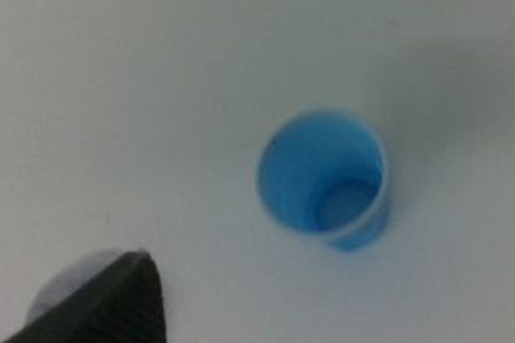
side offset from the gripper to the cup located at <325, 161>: 1.3 cm left
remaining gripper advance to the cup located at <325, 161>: 27.2 cm
